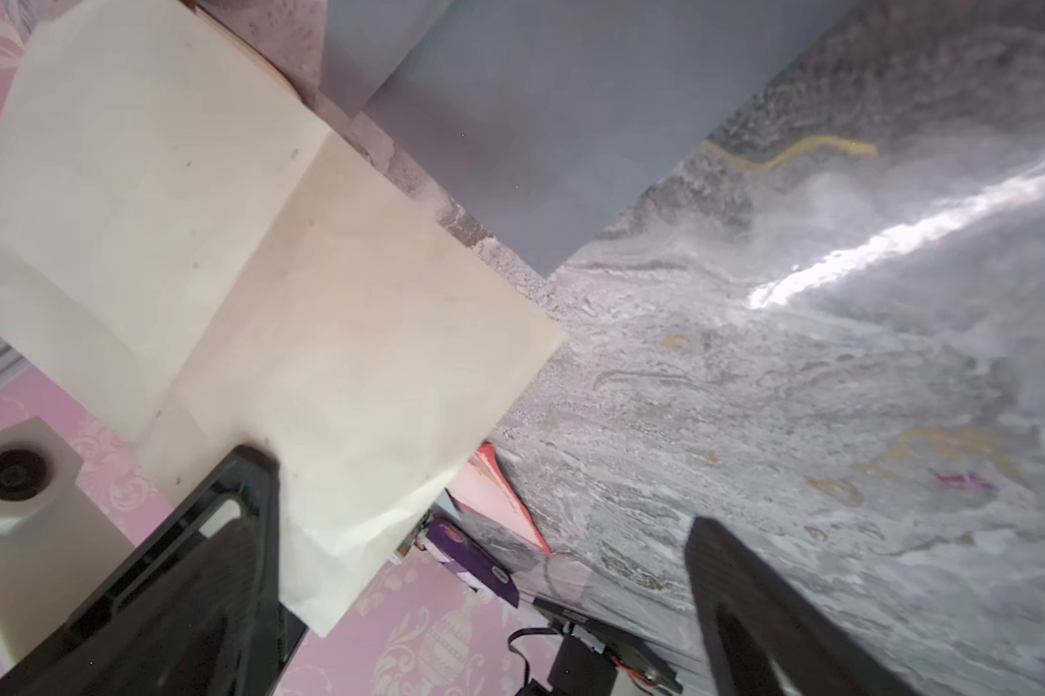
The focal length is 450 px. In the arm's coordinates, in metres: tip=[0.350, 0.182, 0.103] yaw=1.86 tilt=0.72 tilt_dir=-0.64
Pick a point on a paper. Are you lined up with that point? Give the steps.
Paper: at (241, 258)
Spot straight below the gripper: (636, 265)
Offset right in the image ≈ -0.107 m
Offset up in the image ≈ -0.001 m
Image right, in the arm's axes = (cos(yaw), sin(yaw)) = (cos(1.86), sin(1.86)) = (-0.285, 0.958)
Image up, in the arm's axes = (-sin(yaw), cos(yaw)) = (-0.958, -0.285)
Move = offset right × image right + offset up × image up = -0.107 × (-0.285, 0.958) + (-0.001) × (-0.958, -0.285) = (0.031, -0.102) m
Goal = tip + move = (0.350, 0.182) + (0.031, -0.102) = (0.381, 0.080) m
Length of the move = √(0.031² + (-0.102)²) = 0.107 m
Lined up (within 0.02 m)? 0.107 ≥ 0.02, so no
